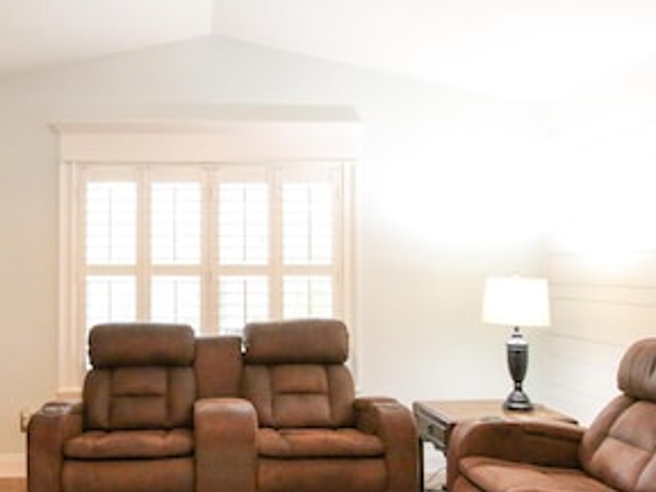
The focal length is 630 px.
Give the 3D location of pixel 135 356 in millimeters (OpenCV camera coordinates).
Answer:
(-1153, 658, 3597)

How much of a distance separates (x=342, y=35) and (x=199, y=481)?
283 cm

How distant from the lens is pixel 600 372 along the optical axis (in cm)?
407

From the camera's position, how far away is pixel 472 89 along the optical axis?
480 cm

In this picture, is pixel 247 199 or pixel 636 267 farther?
pixel 247 199

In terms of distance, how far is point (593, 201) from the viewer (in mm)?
4220

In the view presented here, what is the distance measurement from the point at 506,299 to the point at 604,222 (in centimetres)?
71

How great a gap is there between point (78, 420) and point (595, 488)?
2457 millimetres

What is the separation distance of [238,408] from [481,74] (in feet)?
8.94

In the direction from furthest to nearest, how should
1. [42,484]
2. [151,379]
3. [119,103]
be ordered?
[119,103] > [151,379] > [42,484]

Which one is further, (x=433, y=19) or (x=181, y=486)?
(x=433, y=19)

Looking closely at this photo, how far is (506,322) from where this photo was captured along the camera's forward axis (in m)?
4.00

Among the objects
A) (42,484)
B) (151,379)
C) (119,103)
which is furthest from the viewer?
(119,103)

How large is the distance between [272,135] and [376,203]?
0.89 metres

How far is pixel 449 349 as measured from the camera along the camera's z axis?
15.5ft

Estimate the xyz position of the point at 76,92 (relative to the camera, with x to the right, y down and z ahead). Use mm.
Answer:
(-1793, -1090, 4268)

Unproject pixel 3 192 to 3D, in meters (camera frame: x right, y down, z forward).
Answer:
(-2.28, -0.38, 4.11)

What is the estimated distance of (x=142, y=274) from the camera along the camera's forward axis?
13.9 feet

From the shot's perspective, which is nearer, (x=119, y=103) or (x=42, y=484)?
(x=42, y=484)

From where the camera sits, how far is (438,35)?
13.0 feet

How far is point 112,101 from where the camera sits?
4308 millimetres

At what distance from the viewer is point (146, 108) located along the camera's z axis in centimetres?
434

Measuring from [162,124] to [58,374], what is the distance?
189 cm
